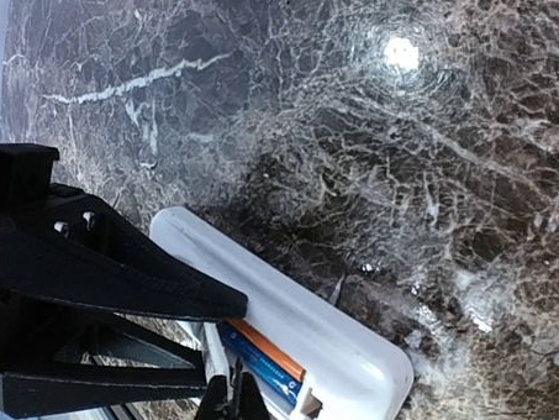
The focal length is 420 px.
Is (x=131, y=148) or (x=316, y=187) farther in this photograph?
(x=131, y=148)

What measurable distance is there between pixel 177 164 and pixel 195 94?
0.035 metres

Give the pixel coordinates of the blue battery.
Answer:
(258, 371)

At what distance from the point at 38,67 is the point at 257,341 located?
0.370m

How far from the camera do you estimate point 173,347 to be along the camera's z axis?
0.149 m

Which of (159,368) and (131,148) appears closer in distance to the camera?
(159,368)

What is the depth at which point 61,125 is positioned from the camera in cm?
31.3

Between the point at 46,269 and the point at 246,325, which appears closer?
the point at 46,269

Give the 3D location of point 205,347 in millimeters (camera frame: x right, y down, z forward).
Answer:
(-25, 48, 140)

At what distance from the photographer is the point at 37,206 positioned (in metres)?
0.120

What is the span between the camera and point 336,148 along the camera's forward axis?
132 millimetres

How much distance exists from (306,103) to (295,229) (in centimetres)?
4.3

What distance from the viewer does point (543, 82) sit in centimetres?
8.6

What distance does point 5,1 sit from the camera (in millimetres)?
480

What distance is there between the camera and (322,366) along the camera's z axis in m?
0.120

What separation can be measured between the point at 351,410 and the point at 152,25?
19.6 cm

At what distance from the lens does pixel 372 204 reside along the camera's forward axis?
125mm

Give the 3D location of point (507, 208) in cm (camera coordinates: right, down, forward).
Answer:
(5.8, 0.0, 9.7)
